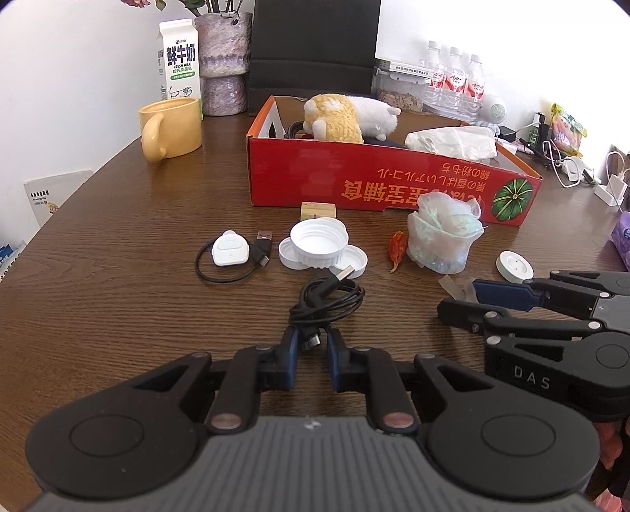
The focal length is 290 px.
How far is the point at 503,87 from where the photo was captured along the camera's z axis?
0.58 metres

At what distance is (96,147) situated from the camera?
2.185 feet

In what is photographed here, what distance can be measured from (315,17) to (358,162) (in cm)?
43.8

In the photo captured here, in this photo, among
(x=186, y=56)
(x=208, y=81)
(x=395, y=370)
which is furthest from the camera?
(x=208, y=81)

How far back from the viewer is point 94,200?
0.938 ft

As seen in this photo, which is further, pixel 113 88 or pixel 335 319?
pixel 113 88

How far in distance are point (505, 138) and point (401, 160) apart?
0.65 meters

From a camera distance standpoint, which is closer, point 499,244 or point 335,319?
point 335,319

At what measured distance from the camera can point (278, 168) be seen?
0.823 feet

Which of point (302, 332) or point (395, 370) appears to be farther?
point (302, 332)

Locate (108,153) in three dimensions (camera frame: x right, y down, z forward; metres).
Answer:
(-0.622, -0.333, 0.685)

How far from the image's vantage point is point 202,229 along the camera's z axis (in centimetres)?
24.9

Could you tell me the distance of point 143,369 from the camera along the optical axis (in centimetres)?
14.6

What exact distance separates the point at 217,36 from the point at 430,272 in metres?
0.57

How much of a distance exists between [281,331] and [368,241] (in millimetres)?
116

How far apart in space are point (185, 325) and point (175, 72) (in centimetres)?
51.9

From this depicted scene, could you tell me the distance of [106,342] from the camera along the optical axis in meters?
0.15

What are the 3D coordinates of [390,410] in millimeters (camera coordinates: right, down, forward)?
(19, 36, 63)

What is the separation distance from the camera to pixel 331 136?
280 millimetres

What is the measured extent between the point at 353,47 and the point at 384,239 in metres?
0.46

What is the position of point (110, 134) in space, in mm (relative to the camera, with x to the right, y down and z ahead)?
(-593, -377, 649)

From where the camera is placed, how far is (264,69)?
0.50 meters

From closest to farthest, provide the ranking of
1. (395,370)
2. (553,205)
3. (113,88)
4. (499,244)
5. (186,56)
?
(395,370)
(499,244)
(553,205)
(186,56)
(113,88)
